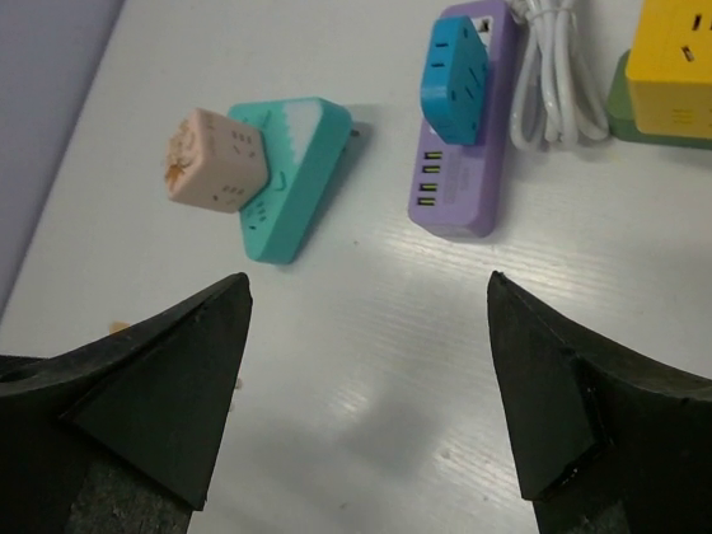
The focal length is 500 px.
[request] Which way should the yellow adapter be pushed to move it toward the middle of the photo, left or right?
[reply] left
[request] If the gripper needs to reach the green power strip, does it go right or left from the camera's viewpoint?
[reply] right
[request] If the camera pans left, will the yellow adapter drift toward the middle of the frame?
[reply] no
